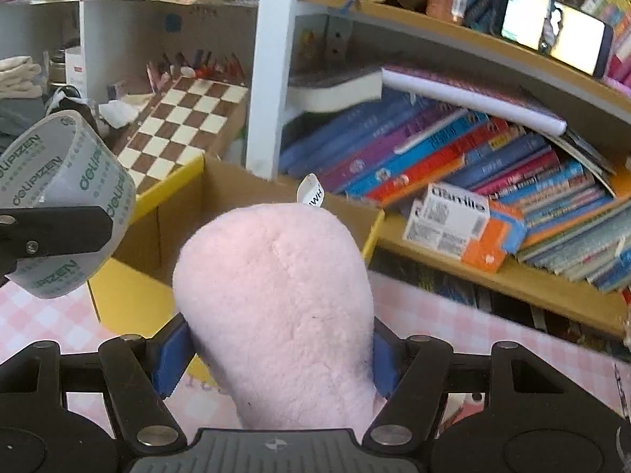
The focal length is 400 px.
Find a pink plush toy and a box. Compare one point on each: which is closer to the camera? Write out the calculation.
Pink plush toy: at (273, 294), depth ≈ 11.1 cm
Box: at (131, 290), depth ≈ 33.1 cm
Depths: 11.1 < 33.1
Closer: pink plush toy
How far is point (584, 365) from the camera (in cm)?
40.1
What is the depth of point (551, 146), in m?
0.421
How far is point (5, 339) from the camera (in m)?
0.361
